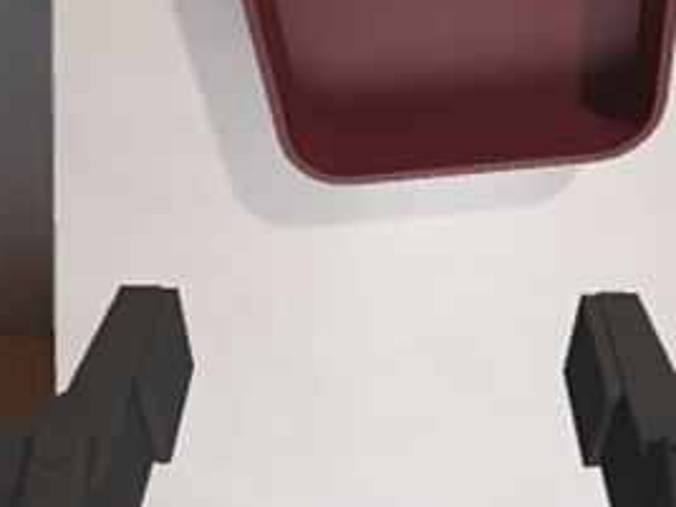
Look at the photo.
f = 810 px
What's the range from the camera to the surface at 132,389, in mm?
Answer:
That's 105 millimeters.
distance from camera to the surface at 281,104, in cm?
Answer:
I'd say 36.1 centimeters.
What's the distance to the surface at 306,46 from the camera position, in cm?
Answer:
I'd estimate 38.4 centimeters.
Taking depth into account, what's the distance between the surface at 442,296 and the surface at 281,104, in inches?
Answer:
The distance is about 7.4 inches.
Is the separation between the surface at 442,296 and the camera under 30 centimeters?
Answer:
no
